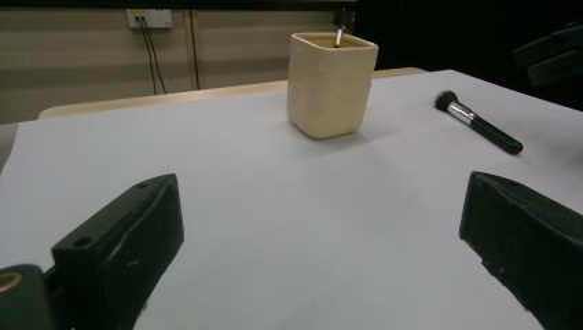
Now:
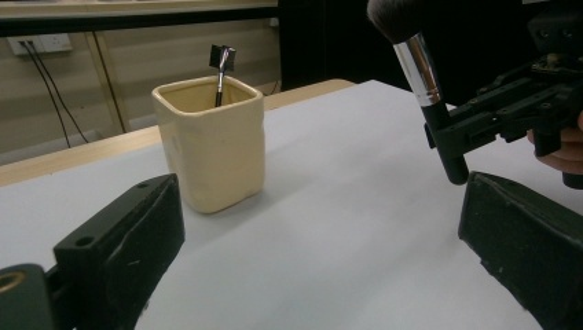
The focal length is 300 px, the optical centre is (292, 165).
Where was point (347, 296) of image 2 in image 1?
[433, 202]
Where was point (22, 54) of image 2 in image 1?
[135, 27]
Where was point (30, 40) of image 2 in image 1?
[143, 16]
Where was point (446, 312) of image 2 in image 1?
hidden
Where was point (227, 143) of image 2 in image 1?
[346, 79]
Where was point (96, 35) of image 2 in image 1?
[192, 15]
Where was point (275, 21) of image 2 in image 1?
[349, 18]
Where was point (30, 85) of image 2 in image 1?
[136, 55]
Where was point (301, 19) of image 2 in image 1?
[378, 16]
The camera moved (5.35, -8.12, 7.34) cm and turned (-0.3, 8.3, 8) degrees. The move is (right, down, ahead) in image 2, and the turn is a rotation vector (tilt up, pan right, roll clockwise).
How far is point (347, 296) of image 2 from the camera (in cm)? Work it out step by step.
In image 1: (433, 202)
Lens distortion: small
Without the rotation = (433, 202) rotated by (0.3, -8.3, -8) degrees = (386, 182)
Parallax in y = 182 - 296 = -114 px
Pixels from centre = 182 - 165 = 17 px
Depth = (focal length * move down - pixels from centre * move ahead) / parallax = (300 * (-8.12) - 17 * 7.34) / (-114) = (-2436 - 124.78) / (-114) = -2560.78 / (-114) = 22.5 cm
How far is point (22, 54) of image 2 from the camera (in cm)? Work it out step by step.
In image 1: (135, 27)
Lens distortion: small
Without the rotation = (135, 27) rotated by (0.3, -8.3, -8) degrees = (54, 40)
Parallax in x = 54 - 22 = 32 px
Pixels from centre = 54 - 292 = -238 px
Depth = (focal length * move right - pixels from centre * move ahead) / parallax = (300 * 5.35 - (-238) * 7.34) / 32 = (1605 - (-1746.92)) / 32 = 3351.92 / 32 = 104.7 cm
